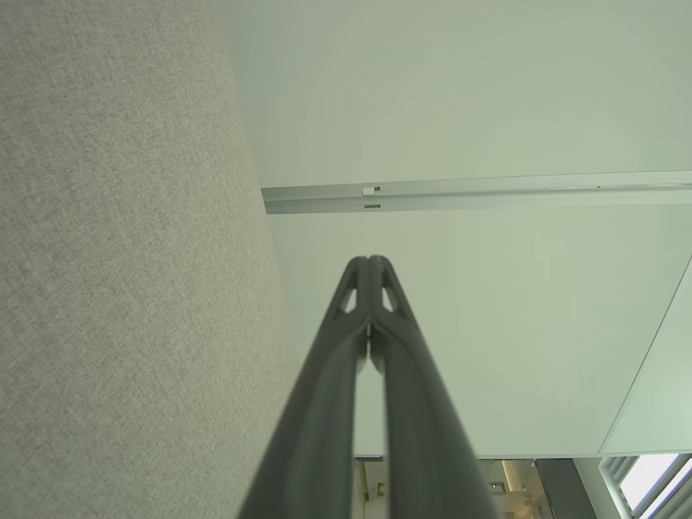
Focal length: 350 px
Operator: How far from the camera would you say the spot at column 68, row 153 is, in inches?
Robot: Its depth is about 6.1 in.
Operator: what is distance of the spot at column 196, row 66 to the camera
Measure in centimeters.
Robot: 26.4 cm, roughly.
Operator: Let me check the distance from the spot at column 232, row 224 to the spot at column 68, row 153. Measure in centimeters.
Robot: Best guess: 16.8 cm.
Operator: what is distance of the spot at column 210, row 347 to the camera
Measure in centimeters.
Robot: That's 27.5 cm.
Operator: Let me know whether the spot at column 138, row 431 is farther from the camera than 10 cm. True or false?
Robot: True
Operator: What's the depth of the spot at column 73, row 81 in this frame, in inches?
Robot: Estimated at 6.2 in.
